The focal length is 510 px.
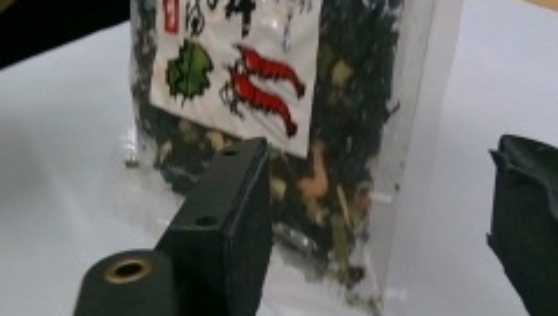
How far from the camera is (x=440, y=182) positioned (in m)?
0.320

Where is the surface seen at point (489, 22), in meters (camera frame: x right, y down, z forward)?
(0.198, -0.128, 0.451)

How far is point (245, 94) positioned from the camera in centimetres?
20.5

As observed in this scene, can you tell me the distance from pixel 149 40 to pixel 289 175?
92mm

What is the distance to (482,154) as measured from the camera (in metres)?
0.331

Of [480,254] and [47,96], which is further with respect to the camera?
[47,96]

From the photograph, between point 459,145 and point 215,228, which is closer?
point 215,228

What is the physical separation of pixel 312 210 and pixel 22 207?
270 millimetres

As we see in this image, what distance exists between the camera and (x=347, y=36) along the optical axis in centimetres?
17.2

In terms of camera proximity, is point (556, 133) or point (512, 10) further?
point (512, 10)

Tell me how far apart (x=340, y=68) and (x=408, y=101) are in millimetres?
26

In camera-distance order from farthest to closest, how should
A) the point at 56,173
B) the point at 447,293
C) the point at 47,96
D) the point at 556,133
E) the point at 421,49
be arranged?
the point at 47,96
the point at 56,173
the point at 556,133
the point at 447,293
the point at 421,49

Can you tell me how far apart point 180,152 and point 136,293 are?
17.5cm

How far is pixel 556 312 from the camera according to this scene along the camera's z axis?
7.3cm

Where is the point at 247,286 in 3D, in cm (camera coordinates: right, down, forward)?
(-0.5, 2.0, 8.2)

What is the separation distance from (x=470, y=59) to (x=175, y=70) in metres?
0.284

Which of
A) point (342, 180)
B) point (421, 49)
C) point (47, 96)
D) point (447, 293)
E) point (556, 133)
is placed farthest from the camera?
point (47, 96)

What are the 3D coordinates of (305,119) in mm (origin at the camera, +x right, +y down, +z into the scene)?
(10, -14, 190)

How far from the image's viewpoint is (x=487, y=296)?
0.258 m

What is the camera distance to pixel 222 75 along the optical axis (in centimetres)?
21.0

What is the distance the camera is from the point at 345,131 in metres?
0.181

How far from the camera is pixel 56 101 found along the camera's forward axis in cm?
48.4
